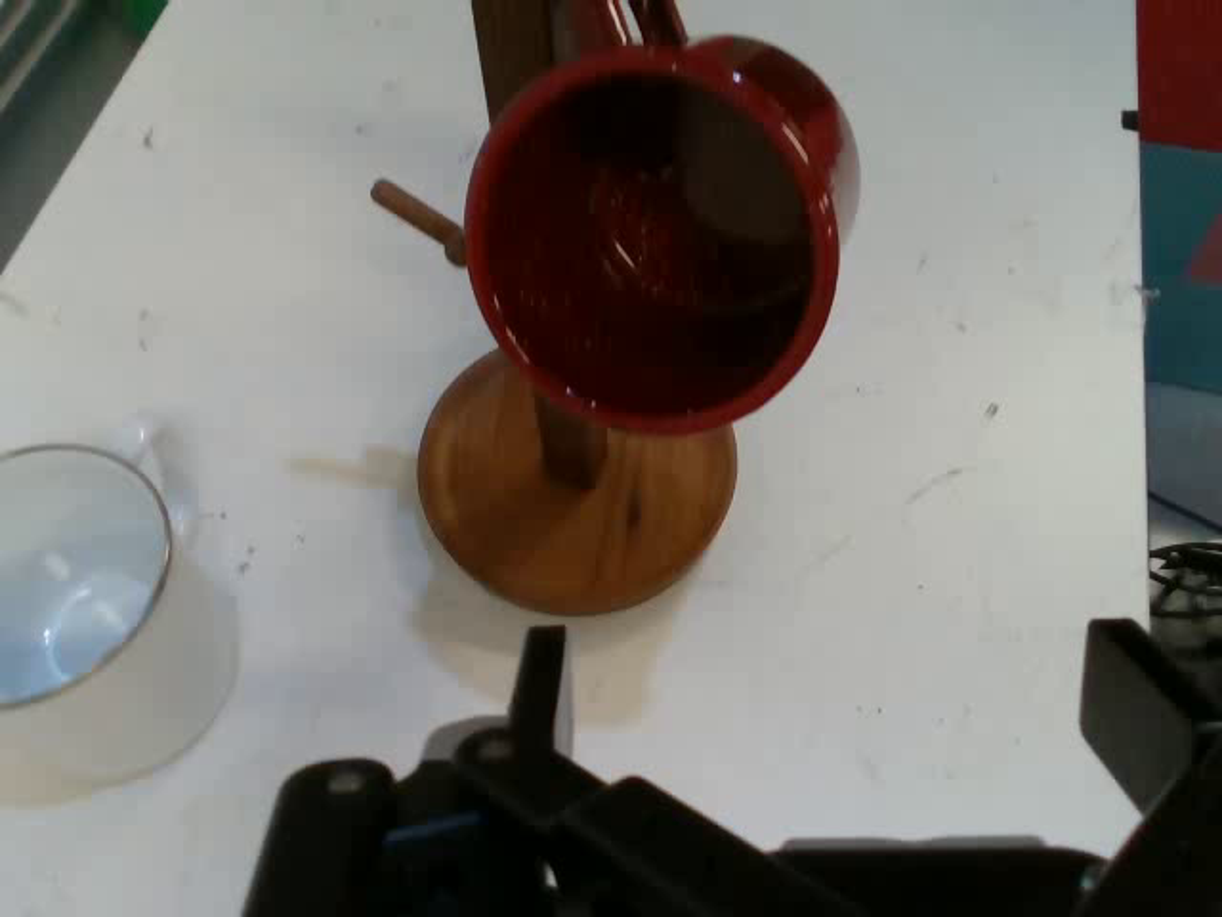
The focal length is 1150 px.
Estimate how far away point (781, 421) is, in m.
0.556
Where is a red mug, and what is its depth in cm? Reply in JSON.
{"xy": [663, 191], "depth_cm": 36.3}
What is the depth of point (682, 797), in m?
0.461
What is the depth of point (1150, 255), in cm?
109.1
